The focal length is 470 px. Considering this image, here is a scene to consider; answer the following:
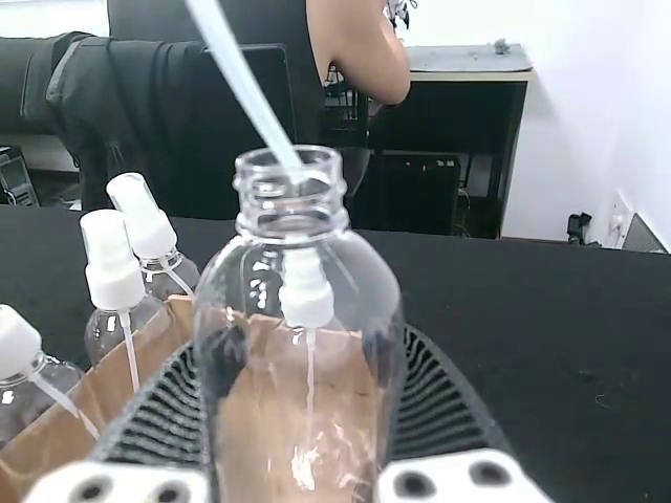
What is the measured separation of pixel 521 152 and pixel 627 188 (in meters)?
0.425

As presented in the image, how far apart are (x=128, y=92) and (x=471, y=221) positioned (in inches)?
53.86

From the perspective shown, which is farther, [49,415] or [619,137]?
[619,137]

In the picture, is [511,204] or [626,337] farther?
[511,204]

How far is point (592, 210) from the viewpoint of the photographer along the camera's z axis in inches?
61.79

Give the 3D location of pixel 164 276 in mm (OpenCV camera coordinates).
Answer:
(-85, 16, 245)

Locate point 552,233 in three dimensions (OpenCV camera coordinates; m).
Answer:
(0.795, -0.046, 1.709)

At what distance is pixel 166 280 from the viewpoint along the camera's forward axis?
0.246 m

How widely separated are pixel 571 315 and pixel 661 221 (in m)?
0.945

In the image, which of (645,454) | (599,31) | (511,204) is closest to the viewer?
(645,454)

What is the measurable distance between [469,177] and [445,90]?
329 millimetres

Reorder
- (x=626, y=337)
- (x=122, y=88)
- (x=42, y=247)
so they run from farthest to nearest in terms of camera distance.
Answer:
(x=122, y=88)
(x=42, y=247)
(x=626, y=337)

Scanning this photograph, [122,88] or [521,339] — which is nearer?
[521,339]

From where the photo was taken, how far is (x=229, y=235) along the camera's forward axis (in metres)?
0.456

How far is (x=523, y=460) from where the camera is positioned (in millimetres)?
249

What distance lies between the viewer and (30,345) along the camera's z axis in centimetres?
17.6

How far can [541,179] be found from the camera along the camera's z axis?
5.417 ft

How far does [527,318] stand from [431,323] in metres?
0.069

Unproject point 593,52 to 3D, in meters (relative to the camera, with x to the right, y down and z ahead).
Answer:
(0.776, -0.567, 1.403)

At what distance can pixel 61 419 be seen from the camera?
19.3 cm

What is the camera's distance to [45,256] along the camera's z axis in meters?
0.444

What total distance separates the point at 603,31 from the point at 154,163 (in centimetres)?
133.3

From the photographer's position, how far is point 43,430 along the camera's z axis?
0.187 meters
